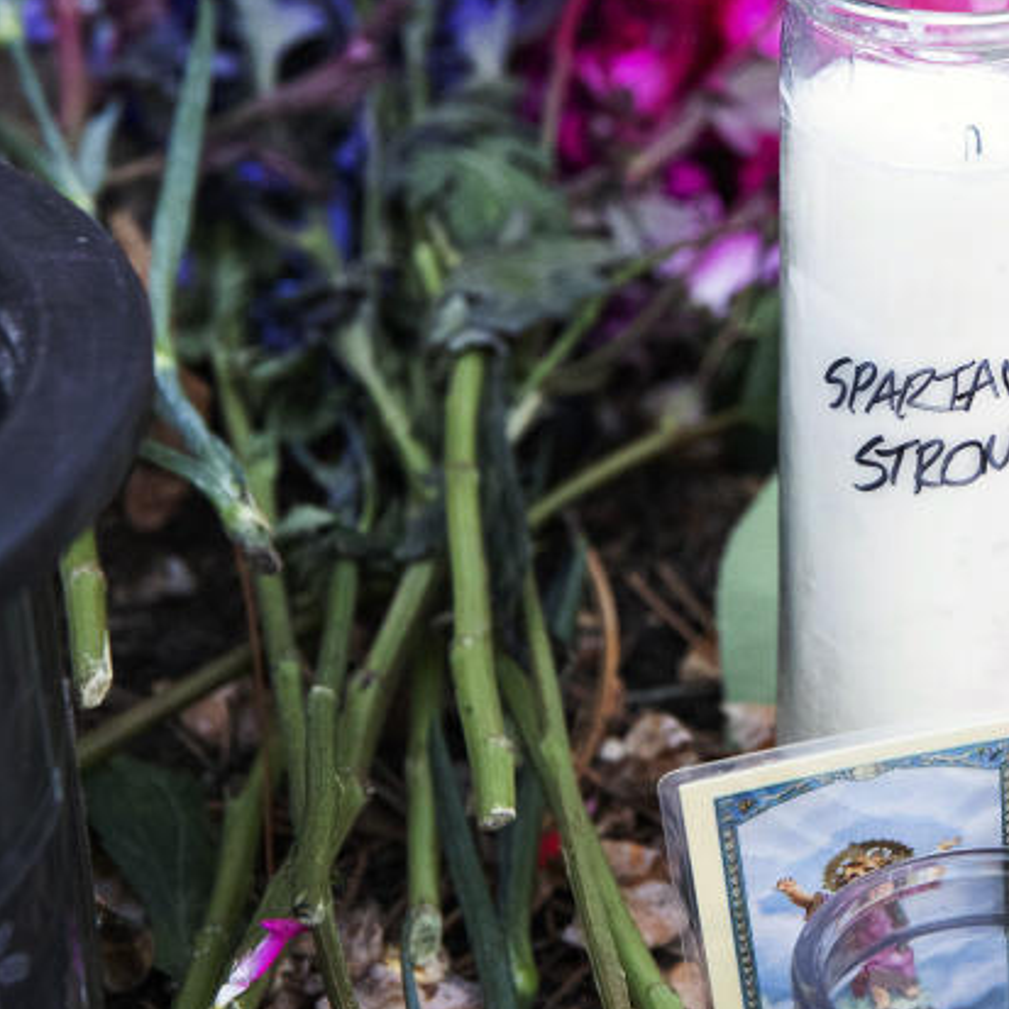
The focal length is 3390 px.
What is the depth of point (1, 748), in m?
0.521
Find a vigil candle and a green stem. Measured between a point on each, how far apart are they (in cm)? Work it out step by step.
Vigil candle: at (934, 311), depth ≈ 58.9 cm
Green stem: at (475, 599), depth ≈ 64.8 cm
Difference in the image plane ≈ 10.4 cm
Depth difference = 64.8 − 58.9 = 5.9 cm
Distance = √(difference in the image plane² + depth difference²) = √(10.4² + 5.9²) = 12.0 cm
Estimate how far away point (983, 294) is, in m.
0.589
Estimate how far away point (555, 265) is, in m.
0.732
